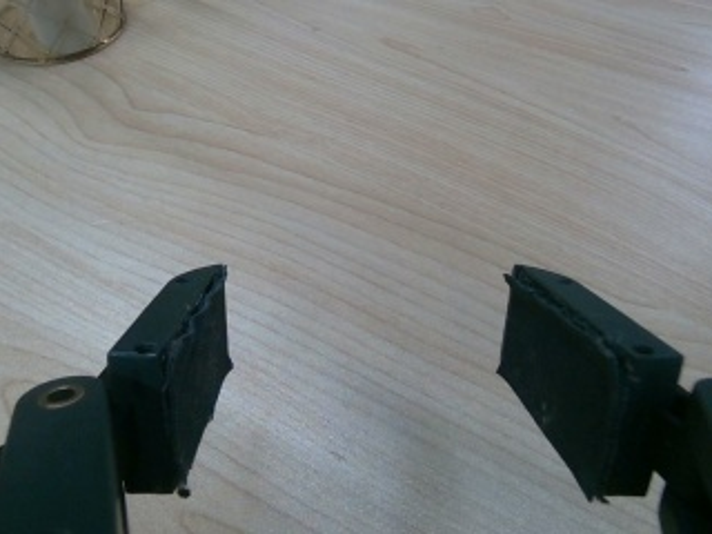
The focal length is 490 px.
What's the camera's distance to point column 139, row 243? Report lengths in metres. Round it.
0.17
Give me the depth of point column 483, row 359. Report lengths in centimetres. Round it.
15
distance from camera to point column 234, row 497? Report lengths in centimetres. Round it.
13
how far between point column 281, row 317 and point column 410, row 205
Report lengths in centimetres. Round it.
7
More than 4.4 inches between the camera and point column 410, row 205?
Yes
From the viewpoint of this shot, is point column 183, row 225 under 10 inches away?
Yes
